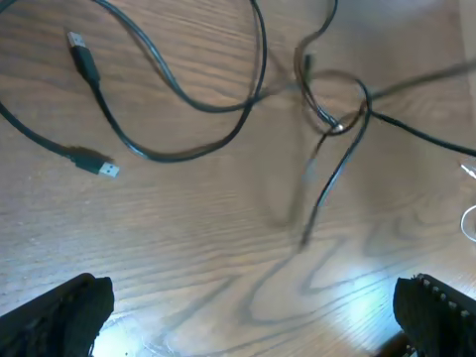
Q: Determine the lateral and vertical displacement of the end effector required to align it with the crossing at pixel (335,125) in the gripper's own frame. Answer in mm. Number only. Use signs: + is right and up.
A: 116, -65
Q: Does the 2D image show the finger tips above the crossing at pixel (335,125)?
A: no
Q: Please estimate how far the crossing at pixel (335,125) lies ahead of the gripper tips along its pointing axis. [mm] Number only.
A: 388
